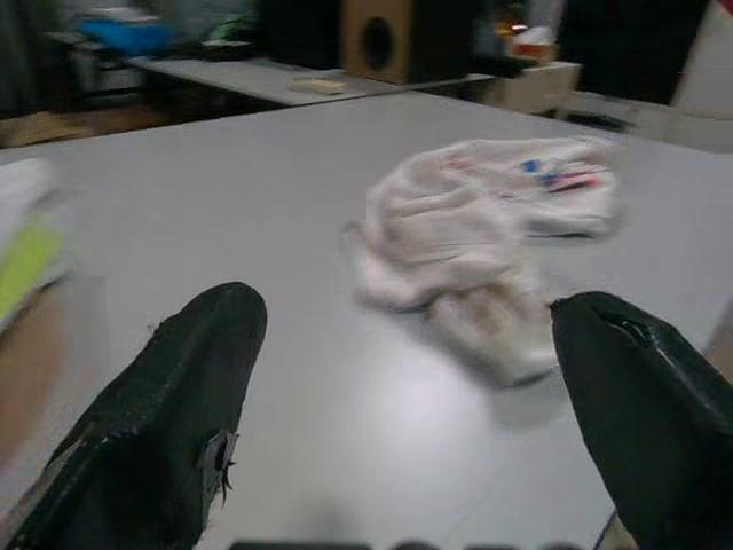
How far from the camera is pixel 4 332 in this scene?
0.246 meters

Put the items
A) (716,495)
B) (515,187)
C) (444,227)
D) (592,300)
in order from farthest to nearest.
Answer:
(515,187) > (444,227) > (592,300) > (716,495)

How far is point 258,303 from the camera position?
0.321 ft

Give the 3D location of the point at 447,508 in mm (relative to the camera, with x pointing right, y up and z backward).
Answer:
(30, -86, -171)

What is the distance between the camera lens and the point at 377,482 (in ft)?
0.590

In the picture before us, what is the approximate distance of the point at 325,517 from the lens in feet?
0.551

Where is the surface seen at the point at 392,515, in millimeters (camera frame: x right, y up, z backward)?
(9, -87, -169)

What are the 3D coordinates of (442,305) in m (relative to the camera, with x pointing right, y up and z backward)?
(0.042, -0.016, -0.259)

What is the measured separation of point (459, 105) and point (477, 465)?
71.1 cm

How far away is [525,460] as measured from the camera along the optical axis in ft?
0.619

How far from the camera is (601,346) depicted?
0.263ft

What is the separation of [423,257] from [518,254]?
0.193 feet

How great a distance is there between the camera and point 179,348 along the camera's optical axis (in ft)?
0.227

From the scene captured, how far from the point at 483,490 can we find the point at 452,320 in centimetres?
9.5

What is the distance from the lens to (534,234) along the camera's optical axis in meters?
0.368

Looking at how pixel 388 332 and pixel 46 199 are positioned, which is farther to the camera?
pixel 46 199

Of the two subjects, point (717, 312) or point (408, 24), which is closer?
point (717, 312)

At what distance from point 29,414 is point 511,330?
0.228 meters

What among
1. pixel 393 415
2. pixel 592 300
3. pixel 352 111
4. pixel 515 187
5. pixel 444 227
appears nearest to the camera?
pixel 592 300

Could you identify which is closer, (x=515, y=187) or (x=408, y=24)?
(x=515, y=187)

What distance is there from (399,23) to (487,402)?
36.88 inches

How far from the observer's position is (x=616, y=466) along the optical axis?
0.077 meters

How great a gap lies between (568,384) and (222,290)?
7.2cm
